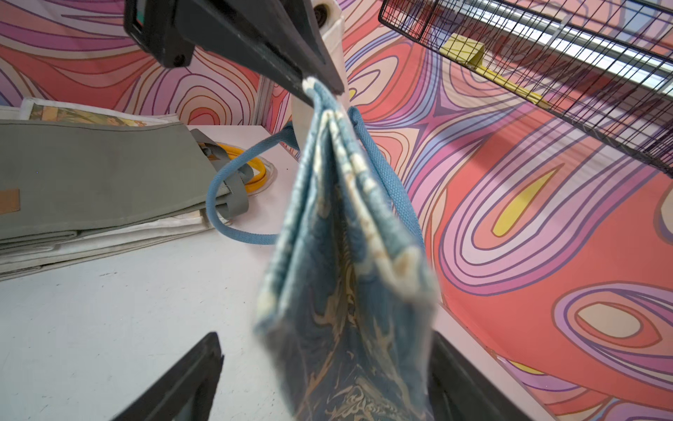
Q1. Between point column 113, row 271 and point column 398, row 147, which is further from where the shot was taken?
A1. point column 398, row 147

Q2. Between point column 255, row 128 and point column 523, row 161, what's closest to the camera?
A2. point column 523, row 161

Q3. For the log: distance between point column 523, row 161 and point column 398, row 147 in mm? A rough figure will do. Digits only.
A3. 240

